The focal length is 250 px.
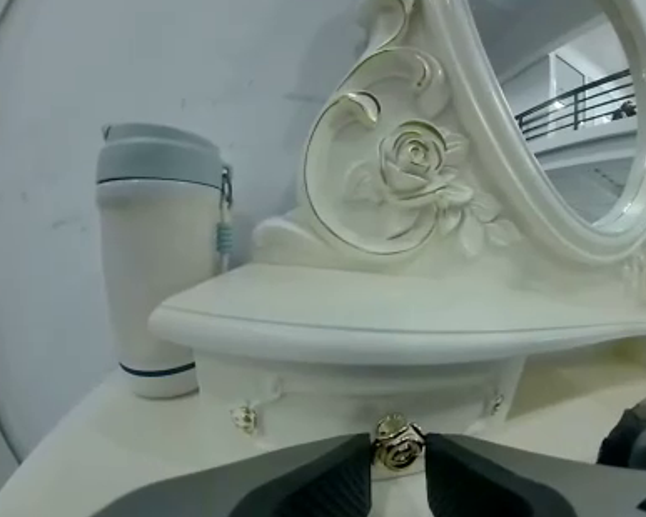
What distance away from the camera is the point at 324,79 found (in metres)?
0.247

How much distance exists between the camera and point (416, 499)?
0.091 meters

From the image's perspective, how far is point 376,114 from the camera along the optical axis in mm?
198

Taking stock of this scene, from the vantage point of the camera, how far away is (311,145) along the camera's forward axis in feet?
0.644

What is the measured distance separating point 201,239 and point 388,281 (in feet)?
0.450

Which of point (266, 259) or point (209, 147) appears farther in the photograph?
point (266, 259)

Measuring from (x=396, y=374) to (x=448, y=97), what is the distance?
23.3cm

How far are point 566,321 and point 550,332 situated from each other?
39 mm

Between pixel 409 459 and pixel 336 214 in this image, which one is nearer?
pixel 409 459

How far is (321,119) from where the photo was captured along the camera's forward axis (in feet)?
0.633

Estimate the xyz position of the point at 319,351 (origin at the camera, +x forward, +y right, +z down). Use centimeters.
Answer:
(7.6, -0.2, 2.9)

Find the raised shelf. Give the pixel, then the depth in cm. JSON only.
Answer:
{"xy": [419, 321], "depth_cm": 9.0}

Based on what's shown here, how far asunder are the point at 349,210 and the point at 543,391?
0.246 metres

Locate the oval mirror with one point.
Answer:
[561, 79]

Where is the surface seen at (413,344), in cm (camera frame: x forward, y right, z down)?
(7.6, 2.9, 2.8)

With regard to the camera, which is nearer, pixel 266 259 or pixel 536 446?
pixel 536 446

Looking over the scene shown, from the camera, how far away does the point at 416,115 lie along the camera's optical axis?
7.90 inches

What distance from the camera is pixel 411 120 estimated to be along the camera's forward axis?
19.1 cm

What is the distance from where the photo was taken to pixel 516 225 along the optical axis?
0.207 meters
